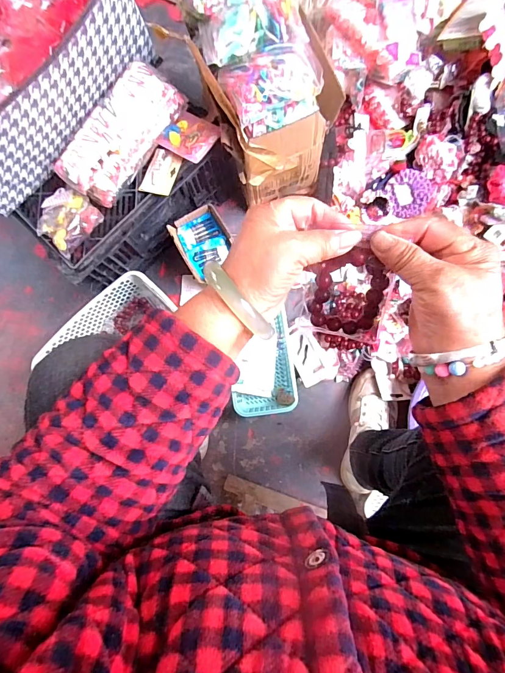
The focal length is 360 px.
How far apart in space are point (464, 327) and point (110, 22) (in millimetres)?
642

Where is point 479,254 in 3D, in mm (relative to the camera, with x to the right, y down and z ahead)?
(153, -55, 239)

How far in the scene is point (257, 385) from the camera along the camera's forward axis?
720 mm

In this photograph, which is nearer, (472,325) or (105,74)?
(472,325)

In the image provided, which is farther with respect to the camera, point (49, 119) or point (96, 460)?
point (49, 119)

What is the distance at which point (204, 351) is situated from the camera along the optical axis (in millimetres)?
243

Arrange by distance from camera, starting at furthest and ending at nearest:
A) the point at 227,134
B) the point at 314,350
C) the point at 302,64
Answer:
the point at 314,350 → the point at 227,134 → the point at 302,64

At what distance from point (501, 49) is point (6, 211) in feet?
3.35

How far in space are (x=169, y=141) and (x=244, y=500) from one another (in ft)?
2.24

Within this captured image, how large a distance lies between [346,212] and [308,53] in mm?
304

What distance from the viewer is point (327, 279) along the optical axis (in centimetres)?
30.2

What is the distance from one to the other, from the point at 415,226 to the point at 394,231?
14 millimetres

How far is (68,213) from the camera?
602mm

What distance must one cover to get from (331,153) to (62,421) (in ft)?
2.52

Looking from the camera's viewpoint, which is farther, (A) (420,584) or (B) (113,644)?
(A) (420,584)

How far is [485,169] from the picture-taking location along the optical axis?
76.0 centimetres

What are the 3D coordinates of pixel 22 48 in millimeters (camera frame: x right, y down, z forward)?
(-330, -413, 510)

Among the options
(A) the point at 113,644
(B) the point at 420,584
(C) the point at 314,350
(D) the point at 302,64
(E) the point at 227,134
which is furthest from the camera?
(C) the point at 314,350

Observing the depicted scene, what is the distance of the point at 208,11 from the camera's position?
1.714 ft

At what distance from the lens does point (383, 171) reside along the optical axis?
779mm

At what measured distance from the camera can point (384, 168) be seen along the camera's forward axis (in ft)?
2.55

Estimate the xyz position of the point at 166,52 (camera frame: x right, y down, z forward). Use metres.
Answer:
(-0.214, -0.709, 0.888)

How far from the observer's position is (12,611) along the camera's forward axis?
0.557ft
